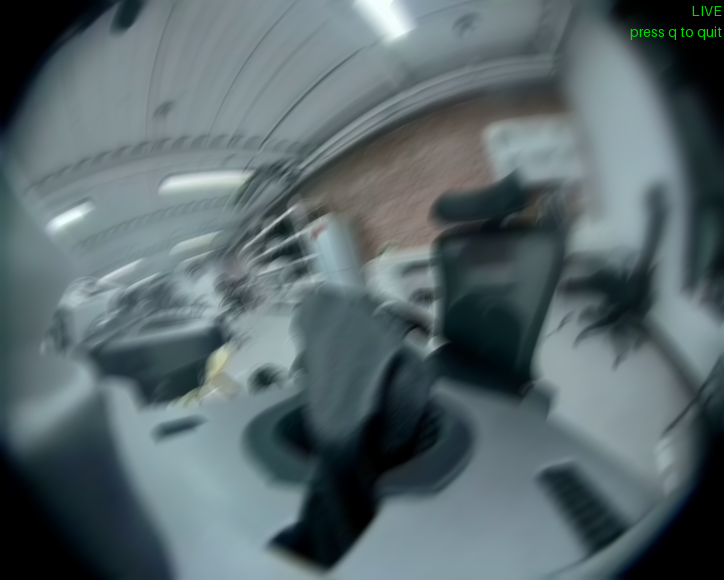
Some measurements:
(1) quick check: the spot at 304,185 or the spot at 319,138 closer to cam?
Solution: the spot at 319,138
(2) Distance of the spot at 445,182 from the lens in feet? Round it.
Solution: 6 ft
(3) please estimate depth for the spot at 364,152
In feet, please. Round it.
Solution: 7 ft
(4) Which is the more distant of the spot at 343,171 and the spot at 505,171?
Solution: the spot at 343,171
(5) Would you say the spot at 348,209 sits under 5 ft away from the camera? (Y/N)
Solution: N
